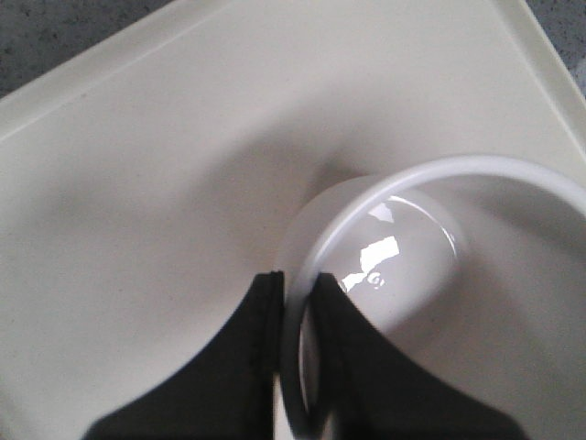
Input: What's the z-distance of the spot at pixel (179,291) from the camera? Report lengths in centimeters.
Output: 19.2 cm.
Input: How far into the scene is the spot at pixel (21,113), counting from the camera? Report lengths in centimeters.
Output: 17.9 cm.
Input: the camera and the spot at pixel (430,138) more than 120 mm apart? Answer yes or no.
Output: Yes.
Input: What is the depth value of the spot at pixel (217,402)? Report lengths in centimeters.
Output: 6.3 cm.
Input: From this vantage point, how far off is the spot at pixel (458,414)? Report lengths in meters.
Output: 0.061 m.
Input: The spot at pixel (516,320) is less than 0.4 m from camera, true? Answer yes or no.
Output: Yes.
